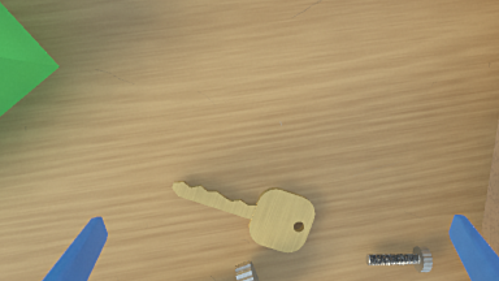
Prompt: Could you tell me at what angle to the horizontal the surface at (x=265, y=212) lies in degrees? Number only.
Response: 0

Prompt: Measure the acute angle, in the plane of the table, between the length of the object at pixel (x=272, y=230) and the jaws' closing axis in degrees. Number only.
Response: 21

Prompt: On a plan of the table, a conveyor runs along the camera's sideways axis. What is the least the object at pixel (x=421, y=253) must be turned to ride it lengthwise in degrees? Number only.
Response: 1

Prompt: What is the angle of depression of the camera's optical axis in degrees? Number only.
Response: 83

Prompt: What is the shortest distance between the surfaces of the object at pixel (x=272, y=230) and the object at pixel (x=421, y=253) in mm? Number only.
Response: 24

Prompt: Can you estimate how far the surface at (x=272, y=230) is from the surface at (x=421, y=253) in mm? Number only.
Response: 56

